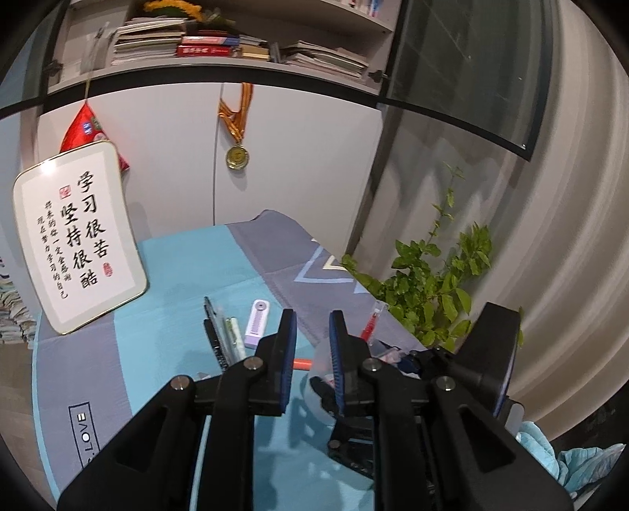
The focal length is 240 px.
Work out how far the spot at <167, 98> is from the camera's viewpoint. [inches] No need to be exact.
About 15 inches

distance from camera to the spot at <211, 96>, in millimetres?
About 438 millimetres

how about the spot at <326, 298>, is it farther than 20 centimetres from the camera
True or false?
True

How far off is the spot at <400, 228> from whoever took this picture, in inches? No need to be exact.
About 36 inches

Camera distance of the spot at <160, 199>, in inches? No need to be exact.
About 21 inches

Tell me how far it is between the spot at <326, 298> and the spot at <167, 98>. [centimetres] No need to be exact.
About 56 centimetres

